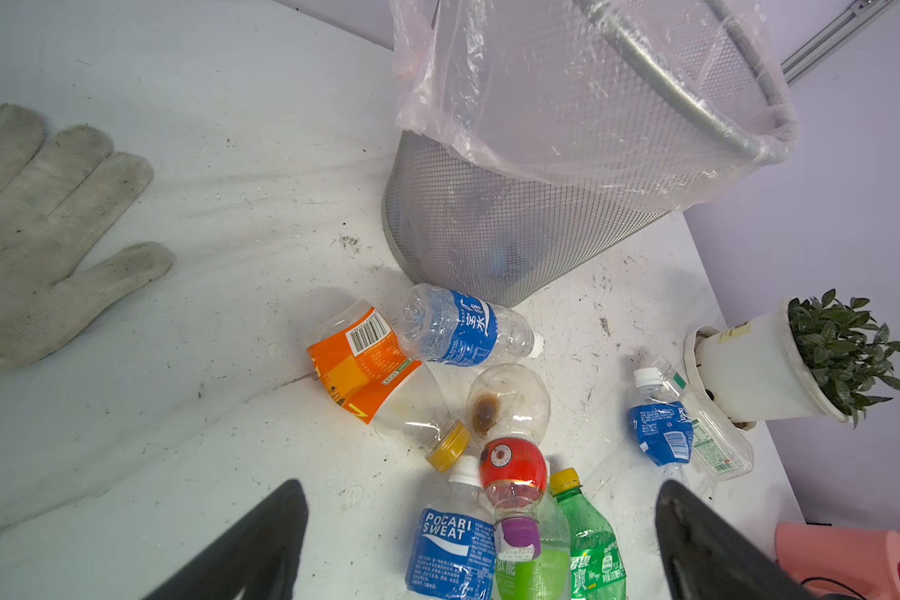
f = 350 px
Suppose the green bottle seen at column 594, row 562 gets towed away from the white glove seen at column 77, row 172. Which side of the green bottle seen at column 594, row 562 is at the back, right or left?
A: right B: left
B
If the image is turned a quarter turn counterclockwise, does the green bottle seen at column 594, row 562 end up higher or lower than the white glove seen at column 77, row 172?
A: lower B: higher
B
